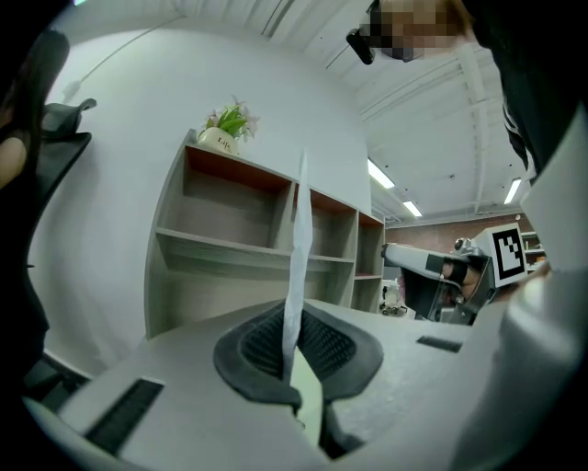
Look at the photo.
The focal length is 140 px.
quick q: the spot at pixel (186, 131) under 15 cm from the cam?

No

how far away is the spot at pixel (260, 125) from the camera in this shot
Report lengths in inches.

I'd estimate 19.0 in.

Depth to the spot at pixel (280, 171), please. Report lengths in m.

The spot at pixel (280, 171) sits about 0.516 m away.

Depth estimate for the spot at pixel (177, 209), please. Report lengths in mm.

It's about 326 mm away.

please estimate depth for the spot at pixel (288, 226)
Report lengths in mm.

Approximately 378 mm.

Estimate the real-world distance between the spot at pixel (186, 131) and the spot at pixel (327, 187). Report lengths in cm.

62.5 cm

